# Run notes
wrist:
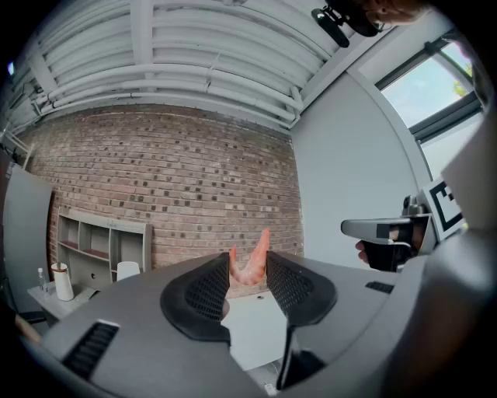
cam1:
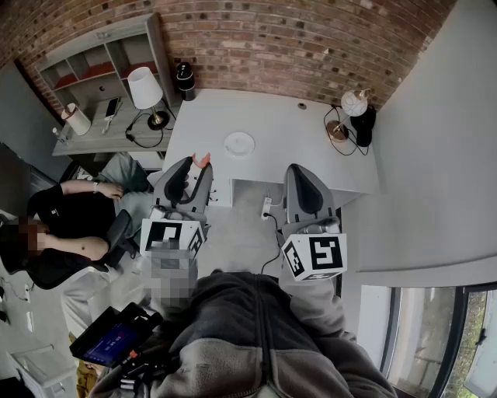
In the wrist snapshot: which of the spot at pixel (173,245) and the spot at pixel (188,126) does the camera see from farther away The spot at pixel (188,126).
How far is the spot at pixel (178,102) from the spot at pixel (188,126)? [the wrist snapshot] 0.389 meters.
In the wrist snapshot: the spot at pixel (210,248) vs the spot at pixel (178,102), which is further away The spot at pixel (178,102).
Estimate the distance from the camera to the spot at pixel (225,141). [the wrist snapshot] 1.070 meters.
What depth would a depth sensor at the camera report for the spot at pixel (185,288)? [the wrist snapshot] 0.054 meters.
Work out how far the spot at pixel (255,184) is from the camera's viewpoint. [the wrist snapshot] 1.076 meters.
